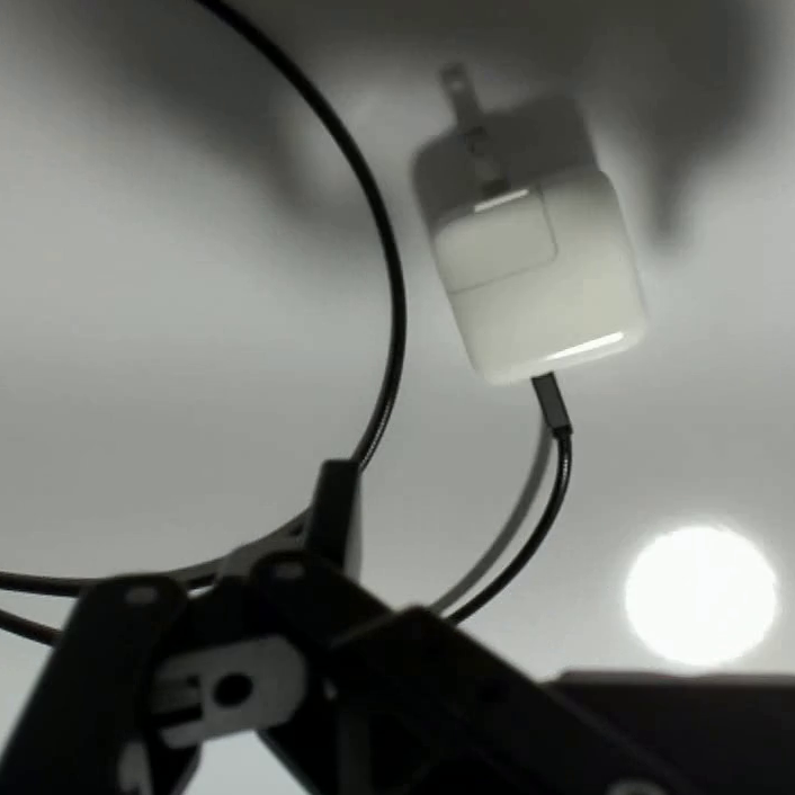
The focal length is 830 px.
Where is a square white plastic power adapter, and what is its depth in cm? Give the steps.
Position in the image: (532, 248)
Edge pixels: (438, 271), (621, 218)
Apparent size = sqrt((621 - 438)^2 + (271 - 218)^2) = 191 px
True size ≈ 4.7 cm
Distance = focal length * true size / apparent size = 830 * 4.7 / 191 = 20.4 cm
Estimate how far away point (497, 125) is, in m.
0.219
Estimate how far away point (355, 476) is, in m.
0.147
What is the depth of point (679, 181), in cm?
22.1
